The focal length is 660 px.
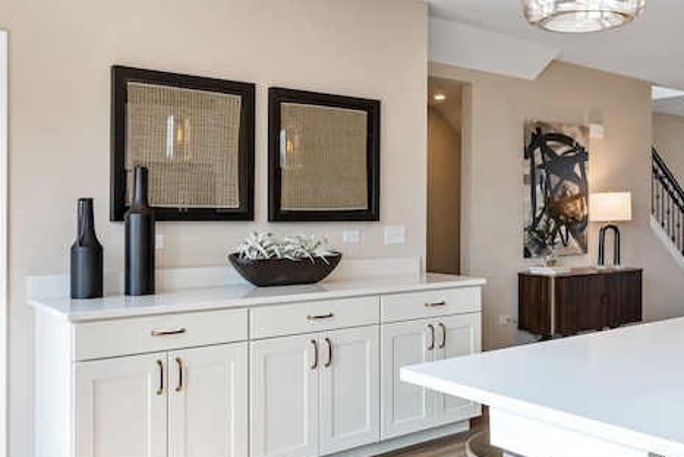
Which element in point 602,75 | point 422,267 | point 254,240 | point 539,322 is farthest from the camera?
point 602,75

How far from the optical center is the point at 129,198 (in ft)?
10.9

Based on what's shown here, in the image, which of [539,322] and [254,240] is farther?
[539,322]

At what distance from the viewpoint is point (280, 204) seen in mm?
3784

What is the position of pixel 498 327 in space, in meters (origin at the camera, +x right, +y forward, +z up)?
(1.33, 5.54, -0.84)

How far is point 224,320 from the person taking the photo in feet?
9.89

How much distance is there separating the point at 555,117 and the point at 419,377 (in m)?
4.97

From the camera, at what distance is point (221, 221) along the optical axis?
11.9 ft

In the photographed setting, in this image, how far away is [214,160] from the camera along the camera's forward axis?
11.7 ft

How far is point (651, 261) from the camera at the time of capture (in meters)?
6.83

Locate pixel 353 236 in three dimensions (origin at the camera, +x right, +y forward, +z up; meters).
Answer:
(0.08, 4.10, -0.05)

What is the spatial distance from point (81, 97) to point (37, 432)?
1.57 m

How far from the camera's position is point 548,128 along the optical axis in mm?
5845

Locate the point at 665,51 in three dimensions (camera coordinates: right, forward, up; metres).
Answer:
(2.85, 5.62, 1.56)

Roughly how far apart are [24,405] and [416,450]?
2.00 meters

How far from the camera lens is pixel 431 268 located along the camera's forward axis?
6.55 metres

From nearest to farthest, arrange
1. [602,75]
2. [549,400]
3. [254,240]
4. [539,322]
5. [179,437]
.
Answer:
1. [549,400]
2. [179,437]
3. [254,240]
4. [539,322]
5. [602,75]

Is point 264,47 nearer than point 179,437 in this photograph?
No

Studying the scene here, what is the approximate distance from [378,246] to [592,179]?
3.10m

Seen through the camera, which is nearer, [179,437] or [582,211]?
[179,437]

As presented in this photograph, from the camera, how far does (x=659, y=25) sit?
190 inches

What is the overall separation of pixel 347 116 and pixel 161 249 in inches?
54.0

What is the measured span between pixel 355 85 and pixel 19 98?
1.85m
